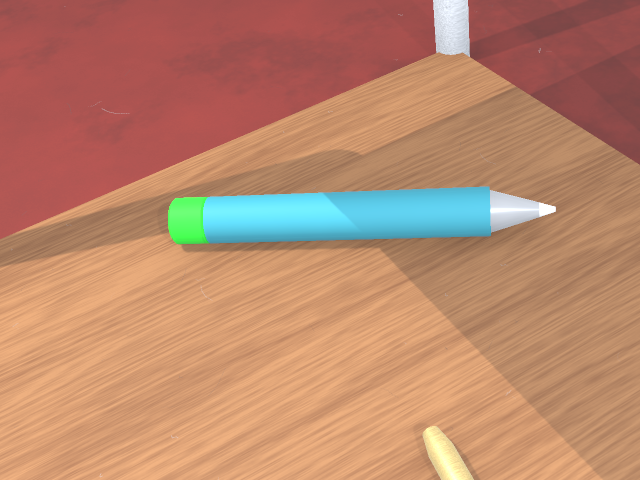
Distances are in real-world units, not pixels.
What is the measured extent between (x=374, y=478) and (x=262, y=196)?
118 mm

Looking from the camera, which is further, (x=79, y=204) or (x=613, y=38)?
(x=613, y=38)

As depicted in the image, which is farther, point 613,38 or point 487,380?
point 613,38

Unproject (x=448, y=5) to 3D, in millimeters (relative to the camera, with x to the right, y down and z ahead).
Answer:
(59, -108, 382)

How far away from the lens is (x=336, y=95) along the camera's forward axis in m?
0.400

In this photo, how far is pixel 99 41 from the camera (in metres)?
0.480

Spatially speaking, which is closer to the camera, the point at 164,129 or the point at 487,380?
the point at 487,380

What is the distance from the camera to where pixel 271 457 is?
9.65 inches

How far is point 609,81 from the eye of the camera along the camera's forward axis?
14.75 inches

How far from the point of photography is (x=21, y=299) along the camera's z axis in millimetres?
313

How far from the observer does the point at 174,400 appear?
0.874 ft

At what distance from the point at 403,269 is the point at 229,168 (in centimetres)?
10.1

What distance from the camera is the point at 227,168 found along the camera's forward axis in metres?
0.357

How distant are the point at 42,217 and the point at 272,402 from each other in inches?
6.26

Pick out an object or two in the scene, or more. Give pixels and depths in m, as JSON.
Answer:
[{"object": "marker", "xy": [349, 215], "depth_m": 0.298}]

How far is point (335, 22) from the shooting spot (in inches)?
17.91

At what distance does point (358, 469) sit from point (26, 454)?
0.105m

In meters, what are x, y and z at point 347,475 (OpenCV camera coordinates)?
(0.008, 0.067, 0.237)
